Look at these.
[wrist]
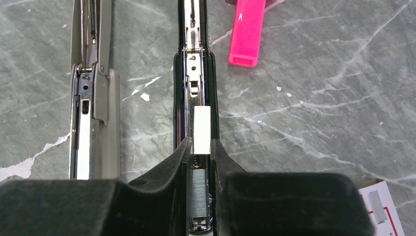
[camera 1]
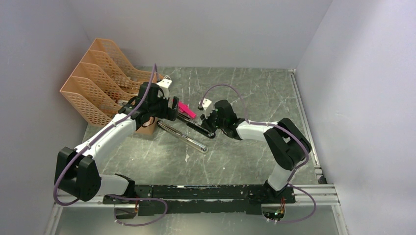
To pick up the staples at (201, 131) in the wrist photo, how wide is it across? 0.5 inches
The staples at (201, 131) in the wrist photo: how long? 1.3 inches
